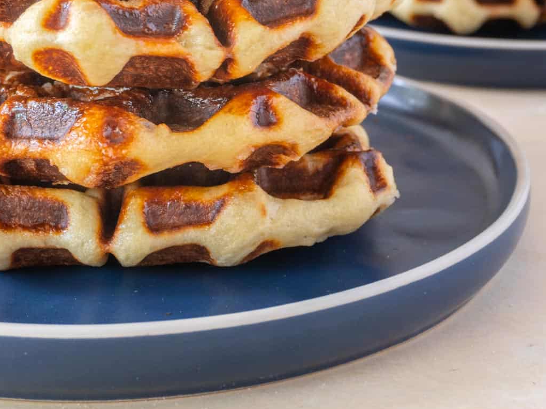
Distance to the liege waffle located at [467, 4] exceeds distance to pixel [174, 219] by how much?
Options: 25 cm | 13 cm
25 cm
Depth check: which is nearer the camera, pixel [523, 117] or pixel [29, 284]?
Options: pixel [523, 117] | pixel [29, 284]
pixel [29, 284]
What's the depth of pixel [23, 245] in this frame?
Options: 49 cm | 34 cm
49 cm
